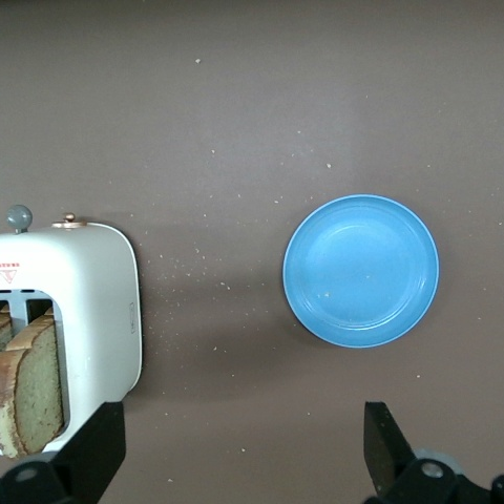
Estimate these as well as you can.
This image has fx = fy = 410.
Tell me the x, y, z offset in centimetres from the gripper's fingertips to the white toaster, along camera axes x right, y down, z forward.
[-17.6, -5.2, 21.6]
